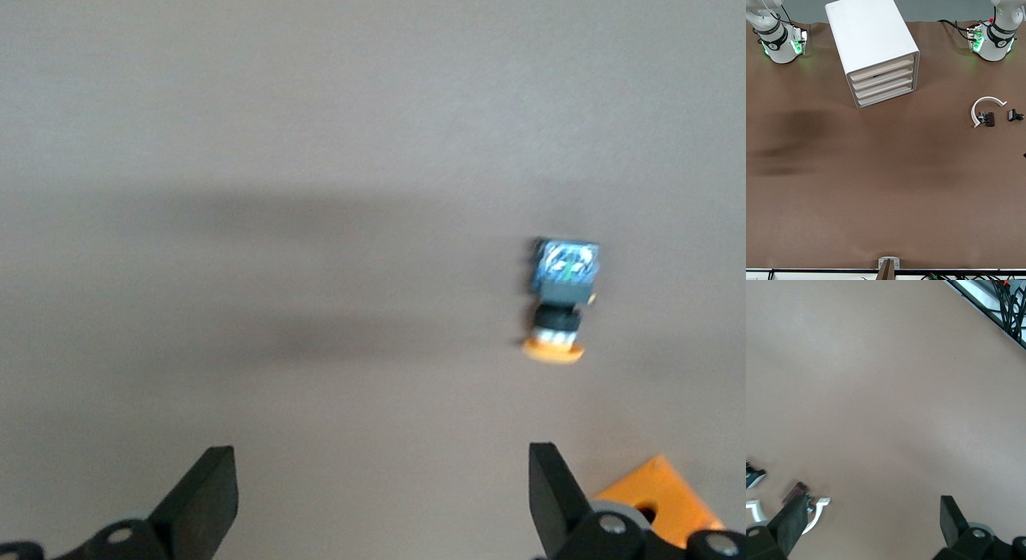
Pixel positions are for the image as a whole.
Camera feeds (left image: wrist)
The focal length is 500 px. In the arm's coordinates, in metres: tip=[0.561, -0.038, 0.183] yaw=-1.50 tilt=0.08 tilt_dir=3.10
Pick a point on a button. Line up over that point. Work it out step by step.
Button: at (560, 298)
Spot straight below the gripper: (399, 305)
Offset right in the picture ~ 0.104 m
Offset up in the picture ~ 0.010 m
Picture right, in the arm's axes = (cos(yaw), sin(yaw)) = (cos(-1.50), sin(-1.50)) = (0.071, -0.997)
Picture up, in the arm's axes = (-sin(yaw), cos(yaw)) = (0.997, 0.071)
Move = offset right * picture right + offset up * picture up = 0.104 * (0.071, -0.997) + 0.010 * (0.997, 0.071) = (0.017, -0.103) m
New position = tip + move = (0.561, -0.038) + (0.017, -0.103) = (0.578, -0.141) m
Length of the move = sqrt(0.017**2 + (-0.103)**2) = 0.104 m
Lined up already (within 0.02 m)? 0.104 >= 0.02, so no
